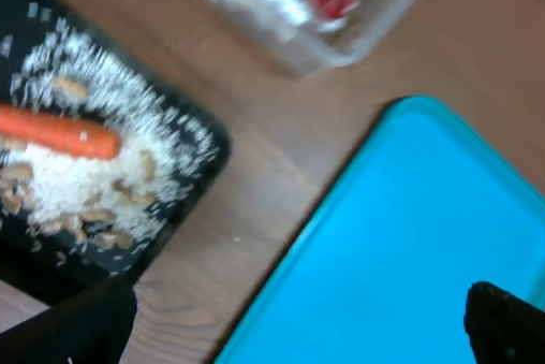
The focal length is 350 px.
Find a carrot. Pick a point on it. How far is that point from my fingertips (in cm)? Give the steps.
Where the fingertips would meet: pixel (298, 295), depth: about 9.5 cm
Carrot: pixel (44, 129), depth: about 26.4 cm
Ahead = object depth - fingertip depth = 26.4 - 9.5 = 16.9 cm
Right of the fingertips: about -19.6 cm
Down from the fingertips: about -6.6 cm
Total distance = sqrt(ahead^2 + right^2 + down^2) = sqrt(16.9^2 + (-19.6)^2 + (-6.6)^2) = 26.7 cm
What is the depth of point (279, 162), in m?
0.341
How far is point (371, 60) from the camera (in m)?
0.366
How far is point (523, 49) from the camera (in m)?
0.421
